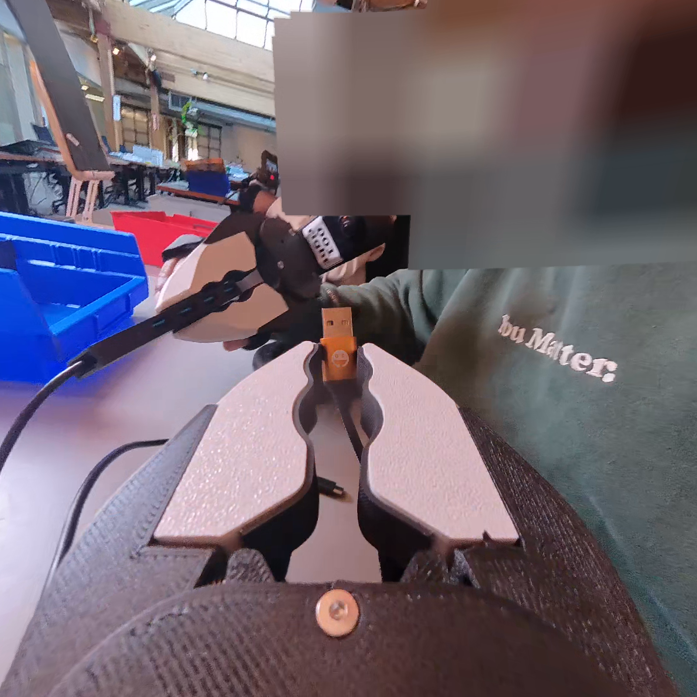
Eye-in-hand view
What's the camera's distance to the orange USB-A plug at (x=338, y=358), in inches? It's about 5.5in away.
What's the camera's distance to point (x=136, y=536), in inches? It's about 2.4in away.
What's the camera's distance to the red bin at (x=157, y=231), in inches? It's about 31.1in away.
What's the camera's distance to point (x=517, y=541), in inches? It's about 2.4in away.
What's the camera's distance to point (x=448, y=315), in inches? It's about 13.9in away.
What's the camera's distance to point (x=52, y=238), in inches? It's about 16.9in away.
